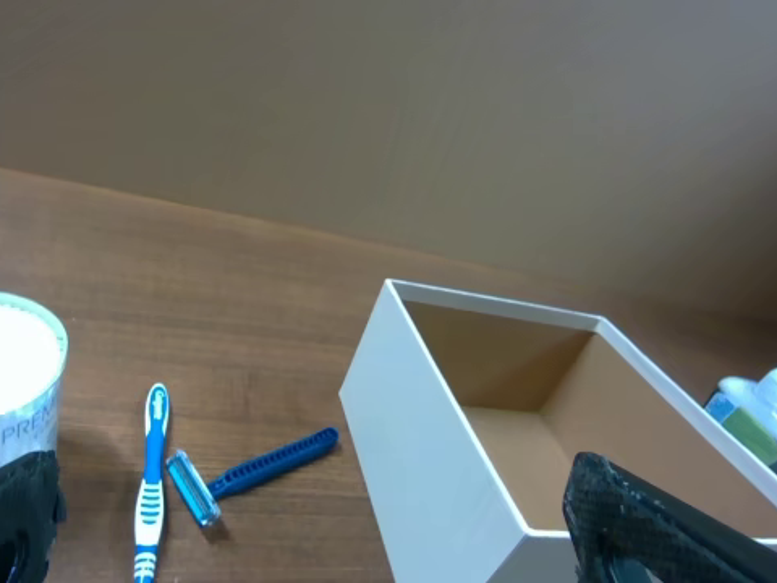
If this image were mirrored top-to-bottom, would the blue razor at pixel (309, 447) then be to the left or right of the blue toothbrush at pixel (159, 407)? Right
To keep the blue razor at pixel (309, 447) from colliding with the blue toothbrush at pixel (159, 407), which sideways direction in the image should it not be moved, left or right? Left
